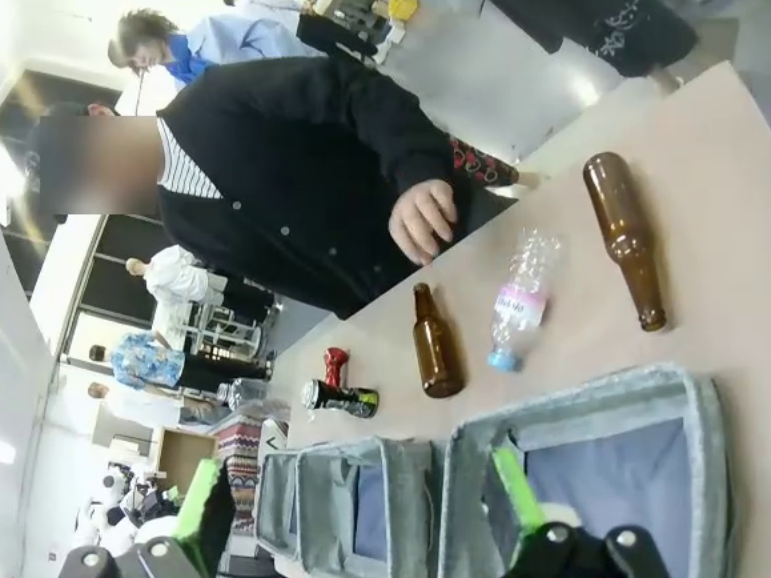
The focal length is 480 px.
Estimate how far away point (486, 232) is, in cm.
67.0
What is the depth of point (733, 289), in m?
0.312
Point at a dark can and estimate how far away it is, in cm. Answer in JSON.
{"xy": [361, 402], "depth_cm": 83.5}
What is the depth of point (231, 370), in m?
4.131
